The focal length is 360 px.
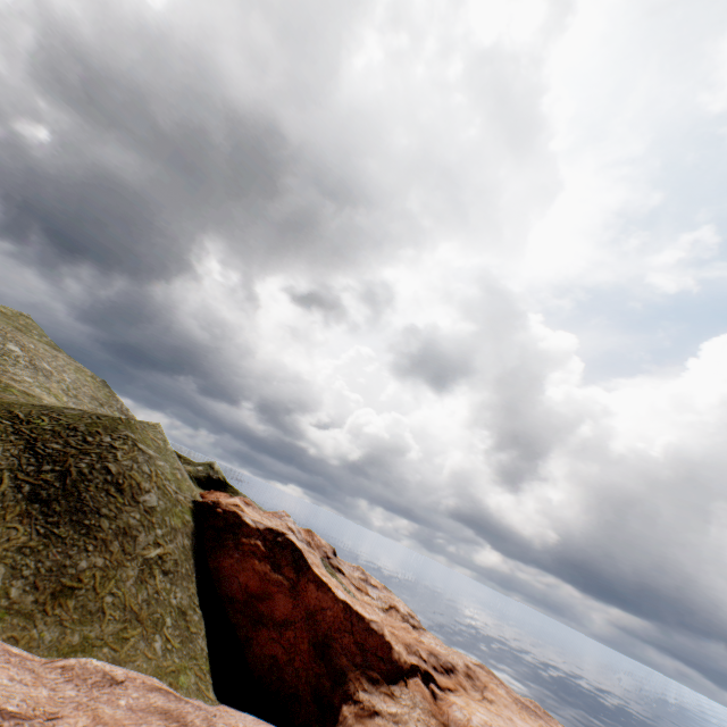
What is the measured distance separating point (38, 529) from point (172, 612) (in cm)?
995

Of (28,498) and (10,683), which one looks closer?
(10,683)

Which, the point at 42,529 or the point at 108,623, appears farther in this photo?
the point at 42,529

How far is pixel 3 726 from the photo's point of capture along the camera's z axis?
12.5 metres

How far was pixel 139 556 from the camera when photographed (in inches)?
997

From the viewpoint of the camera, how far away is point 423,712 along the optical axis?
3092cm

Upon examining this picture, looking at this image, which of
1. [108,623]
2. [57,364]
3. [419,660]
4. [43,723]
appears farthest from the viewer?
[57,364]

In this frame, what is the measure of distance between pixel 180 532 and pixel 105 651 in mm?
10899

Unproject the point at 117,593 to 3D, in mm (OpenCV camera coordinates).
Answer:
(-15011, 14041, 22188)

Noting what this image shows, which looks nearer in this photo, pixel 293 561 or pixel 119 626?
pixel 119 626

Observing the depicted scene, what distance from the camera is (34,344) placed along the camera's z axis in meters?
54.8

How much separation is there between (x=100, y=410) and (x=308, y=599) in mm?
45247

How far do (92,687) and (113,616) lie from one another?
5829 millimetres

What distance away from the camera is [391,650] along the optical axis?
110ft

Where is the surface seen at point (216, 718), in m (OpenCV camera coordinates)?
(-7.20, 17.38, 17.80)

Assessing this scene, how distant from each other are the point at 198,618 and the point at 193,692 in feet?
16.4

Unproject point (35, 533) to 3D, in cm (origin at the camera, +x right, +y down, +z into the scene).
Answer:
(-1954, 1012, 2167)

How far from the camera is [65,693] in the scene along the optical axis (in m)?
15.0

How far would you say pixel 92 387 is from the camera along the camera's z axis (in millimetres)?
60219

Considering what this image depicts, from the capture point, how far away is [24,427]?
92.5ft

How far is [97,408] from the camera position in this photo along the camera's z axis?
55.4m

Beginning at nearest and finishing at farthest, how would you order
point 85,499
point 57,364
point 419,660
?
point 85,499 < point 419,660 < point 57,364

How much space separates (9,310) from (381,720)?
95455 mm
